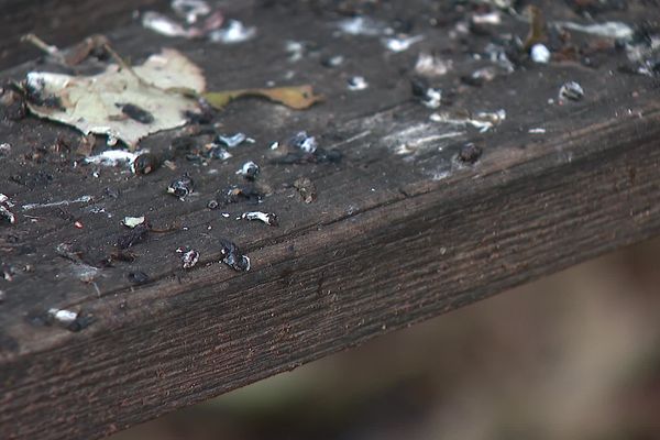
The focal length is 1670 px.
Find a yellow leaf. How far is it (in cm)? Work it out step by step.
Location: (271, 94)
Edges: (201, 96), (322, 97)
Size in pixels = sqrt((322 - 201)**2 + (97 - 96)**2) = 121 px
True size ~ 3.6 cm
Distance = focal length * true size / size in pixels = 1670 * 3.6 / 121 = 49.7 cm
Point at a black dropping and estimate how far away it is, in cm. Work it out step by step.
Location: (241, 195)
Edges: (221, 195), (262, 194)
Size in pixels = sqrt((262 - 221)**2 + (195 - 194)**2) = 41 px
True size ~ 1.1 cm
Distance = focal length * true size / size in pixels = 1670 * 1.1 / 41 = 44.8 cm
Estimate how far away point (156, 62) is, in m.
0.516
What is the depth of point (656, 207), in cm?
49.3
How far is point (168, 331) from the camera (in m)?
0.409
